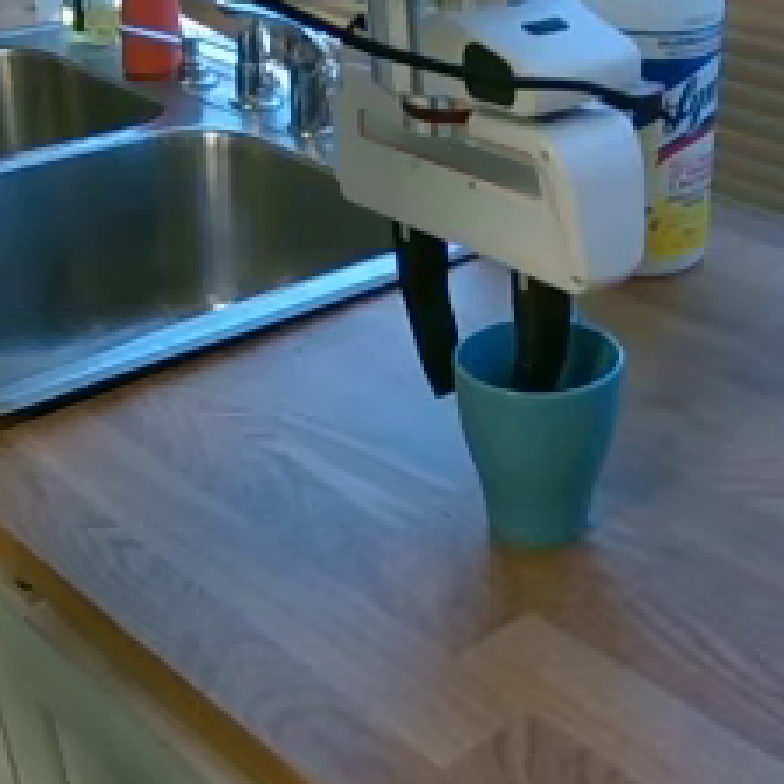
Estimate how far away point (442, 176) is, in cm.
64.3
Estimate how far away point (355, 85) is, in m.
0.673
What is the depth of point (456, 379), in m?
0.740
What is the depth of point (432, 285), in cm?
70.6
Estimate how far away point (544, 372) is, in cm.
65.4
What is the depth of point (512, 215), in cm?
61.1
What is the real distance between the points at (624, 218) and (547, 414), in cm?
12.3
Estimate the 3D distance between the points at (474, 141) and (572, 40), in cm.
7.1
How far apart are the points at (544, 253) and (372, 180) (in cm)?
13.4
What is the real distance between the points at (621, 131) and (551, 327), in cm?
10.3
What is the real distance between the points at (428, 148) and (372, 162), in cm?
4.9
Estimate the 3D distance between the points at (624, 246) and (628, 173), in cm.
3.1
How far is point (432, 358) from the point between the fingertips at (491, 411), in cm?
4.4
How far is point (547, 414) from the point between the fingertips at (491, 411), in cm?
5.0
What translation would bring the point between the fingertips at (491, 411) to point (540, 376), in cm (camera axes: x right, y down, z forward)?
2.5, -1.4, -6.0
